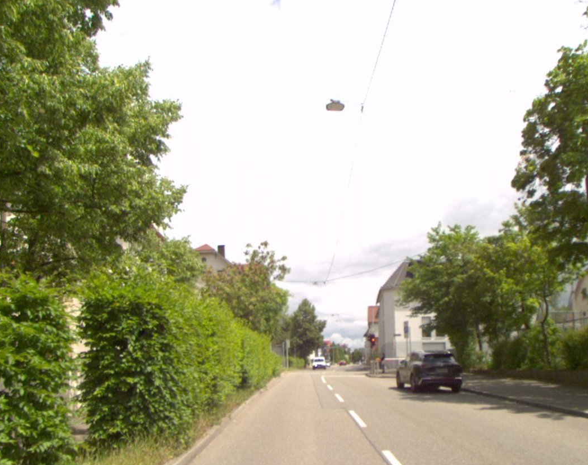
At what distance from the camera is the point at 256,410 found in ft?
48.2

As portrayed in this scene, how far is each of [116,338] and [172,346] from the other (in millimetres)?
999

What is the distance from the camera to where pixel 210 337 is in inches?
392

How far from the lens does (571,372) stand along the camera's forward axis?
18858mm

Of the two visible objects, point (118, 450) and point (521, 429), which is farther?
point (521, 429)

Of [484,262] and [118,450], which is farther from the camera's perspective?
[484,262]

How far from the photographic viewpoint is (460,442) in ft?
27.1

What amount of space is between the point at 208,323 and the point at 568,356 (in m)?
16.5

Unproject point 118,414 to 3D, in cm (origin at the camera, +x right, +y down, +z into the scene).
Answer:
(-251, 258, 695)

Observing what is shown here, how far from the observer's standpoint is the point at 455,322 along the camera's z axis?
104 feet

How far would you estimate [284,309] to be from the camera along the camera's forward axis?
29.5 meters

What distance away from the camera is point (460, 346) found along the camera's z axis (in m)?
34.9

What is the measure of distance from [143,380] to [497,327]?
25.7m

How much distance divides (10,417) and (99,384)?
2.29 m

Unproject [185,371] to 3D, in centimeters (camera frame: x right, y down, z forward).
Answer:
(-165, 209, 750)

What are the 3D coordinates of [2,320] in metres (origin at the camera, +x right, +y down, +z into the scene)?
(-2.57, 0.78, 4.49)

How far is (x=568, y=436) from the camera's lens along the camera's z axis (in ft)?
28.4

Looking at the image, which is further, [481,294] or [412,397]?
[481,294]

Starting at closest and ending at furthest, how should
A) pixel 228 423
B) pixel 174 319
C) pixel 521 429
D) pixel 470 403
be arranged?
pixel 174 319 < pixel 521 429 < pixel 228 423 < pixel 470 403

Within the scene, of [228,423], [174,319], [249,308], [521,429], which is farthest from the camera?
[249,308]

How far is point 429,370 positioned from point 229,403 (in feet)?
28.4

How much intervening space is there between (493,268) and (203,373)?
19.2 meters

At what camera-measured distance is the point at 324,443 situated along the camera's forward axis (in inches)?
339
